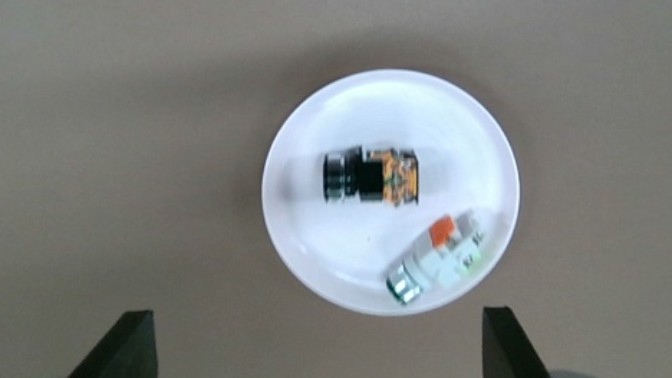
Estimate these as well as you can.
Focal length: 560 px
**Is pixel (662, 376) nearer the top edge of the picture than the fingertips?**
no

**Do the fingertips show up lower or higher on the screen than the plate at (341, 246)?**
lower

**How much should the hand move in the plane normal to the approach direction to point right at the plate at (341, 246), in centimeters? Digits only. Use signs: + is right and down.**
(0.2, 7.0)

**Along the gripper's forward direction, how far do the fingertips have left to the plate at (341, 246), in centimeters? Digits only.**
25.5

